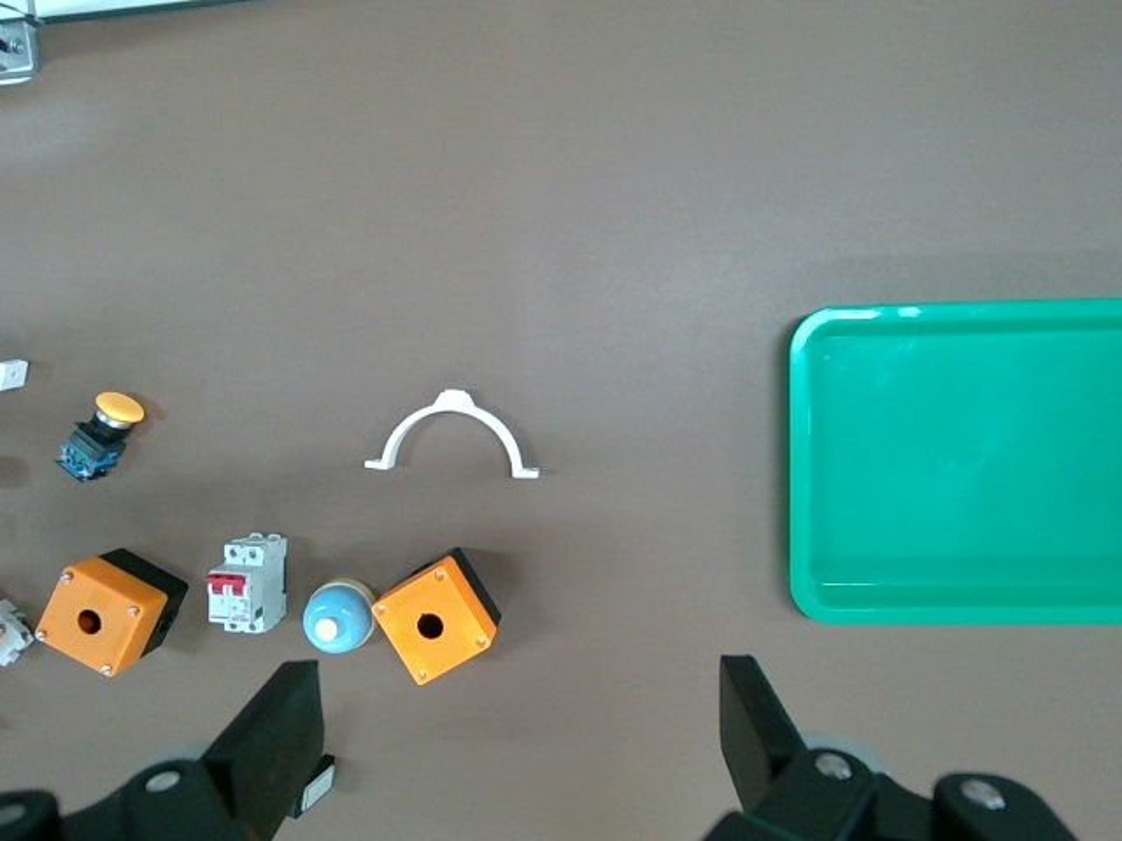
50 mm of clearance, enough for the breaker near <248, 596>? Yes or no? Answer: No.
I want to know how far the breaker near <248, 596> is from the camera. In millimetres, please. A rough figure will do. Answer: 556 mm.
